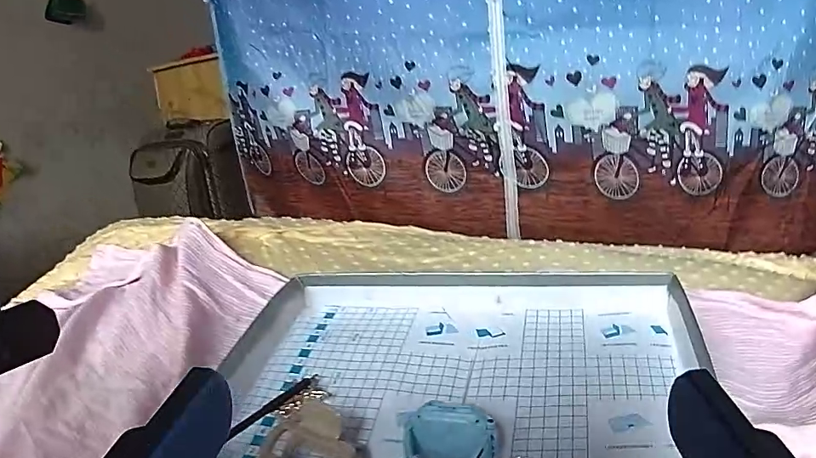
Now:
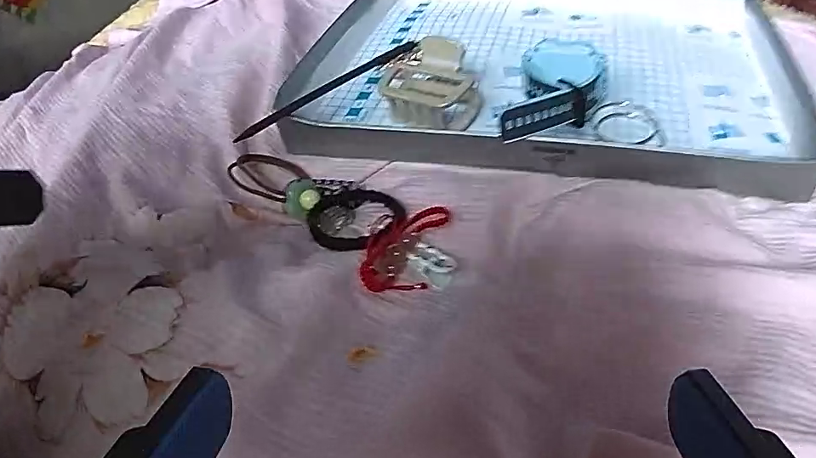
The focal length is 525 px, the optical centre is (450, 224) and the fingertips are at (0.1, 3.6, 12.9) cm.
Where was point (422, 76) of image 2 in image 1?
[302, 448]
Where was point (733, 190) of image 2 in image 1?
out of view
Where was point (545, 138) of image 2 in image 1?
out of view
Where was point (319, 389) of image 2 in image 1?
out of view
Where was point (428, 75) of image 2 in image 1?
[309, 446]
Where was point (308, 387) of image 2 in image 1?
out of view
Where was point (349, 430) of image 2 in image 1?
out of view
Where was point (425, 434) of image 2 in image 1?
out of view
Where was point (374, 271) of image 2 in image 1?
out of view
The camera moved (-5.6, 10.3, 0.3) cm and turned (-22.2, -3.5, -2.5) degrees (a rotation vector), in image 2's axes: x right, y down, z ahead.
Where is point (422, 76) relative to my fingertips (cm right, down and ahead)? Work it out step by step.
Same point in image 1: (302, 448)
Lens distortion: too large to triangulate
Depth ≈ 32.7 cm
Right of the camera ≈ -1.8 cm
Down from the camera ≈ -9.5 cm
From the fingertips = (right, down, depth) − fingertips = (-1.8, -9.5, 32.7) − (0.1, 3.6, 12.9) = (-1.9, -13.1, 19.8) cm
Between the fingers? no
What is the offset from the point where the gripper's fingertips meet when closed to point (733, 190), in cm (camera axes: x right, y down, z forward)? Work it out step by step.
Same point in image 1: out of view, so can't triangulate
Depth ≈ 26.1 cm
Right of the camera ≈ 15.7 cm
Down from the camera ≈ -1.9 cm
From the fingertips = (right, down, depth) − fingertips = (15.7, -1.9, 26.1) − (0.1, 3.6, 12.9) = (15.6, -5.5, 13.2) cm
Between the fingers? no
